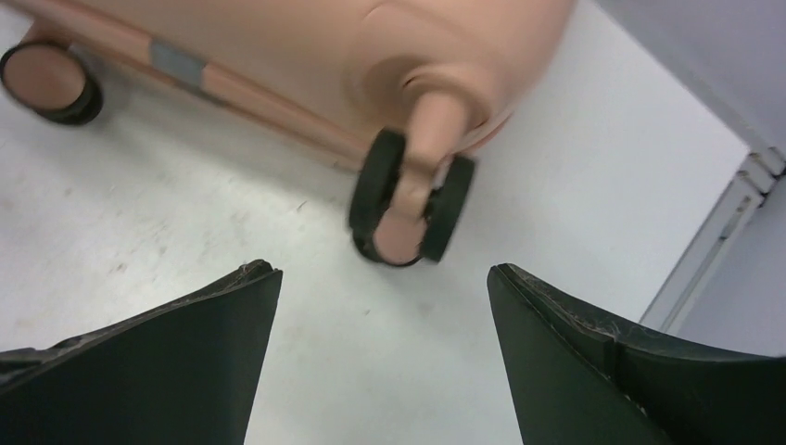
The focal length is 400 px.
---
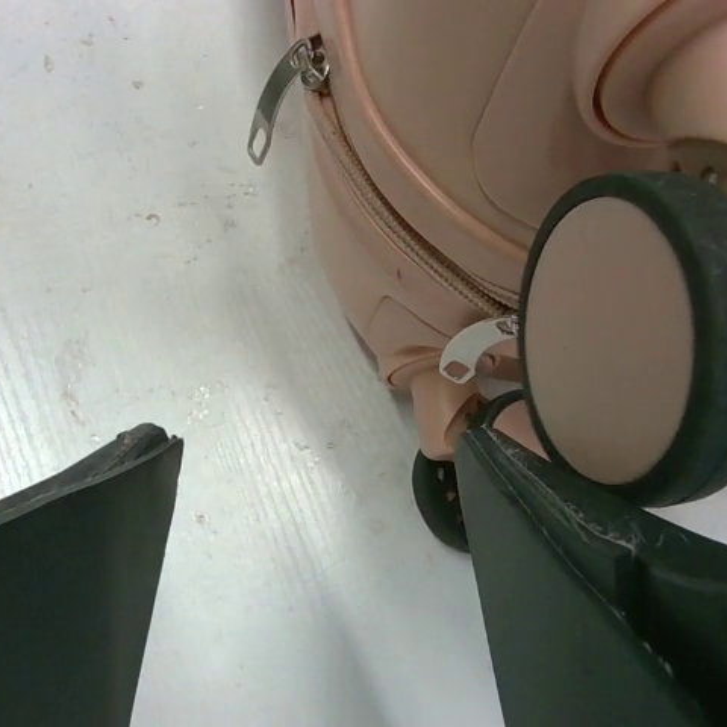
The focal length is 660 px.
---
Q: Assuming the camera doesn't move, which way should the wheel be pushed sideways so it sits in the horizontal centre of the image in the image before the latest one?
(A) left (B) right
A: B
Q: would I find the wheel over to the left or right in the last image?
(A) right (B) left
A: A
